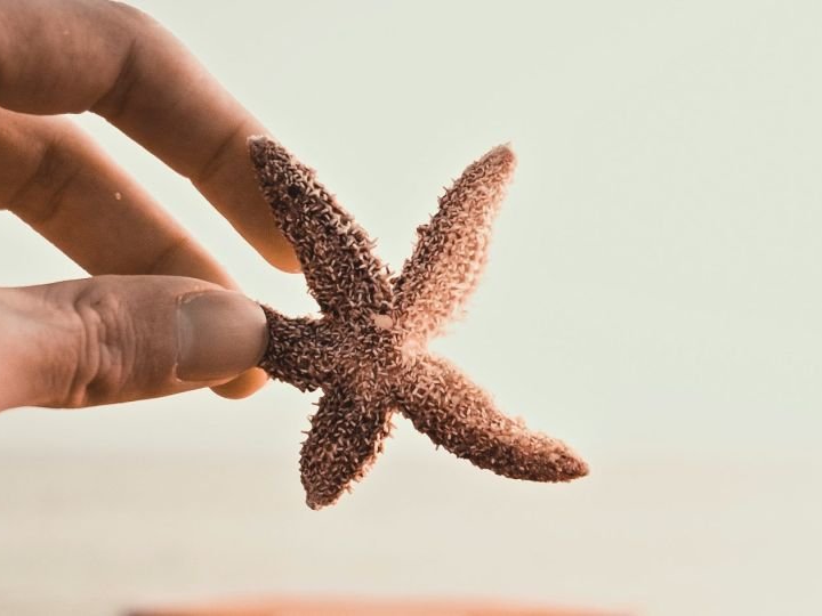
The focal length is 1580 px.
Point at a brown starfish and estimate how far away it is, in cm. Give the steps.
Position in the image: (391, 332)
Endpoints: (265, 137), (480, 465)
Apparent size = √((480 - 265)² + (465 - 137)²) = 392 px
Real size ≈ 6.2 cm
Distance = focal length · real size / apparent size = 1580 · 6.2 / 392 = 25.0 cm
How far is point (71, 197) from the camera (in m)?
0.300
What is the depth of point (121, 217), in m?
0.297
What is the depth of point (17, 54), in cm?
23.7
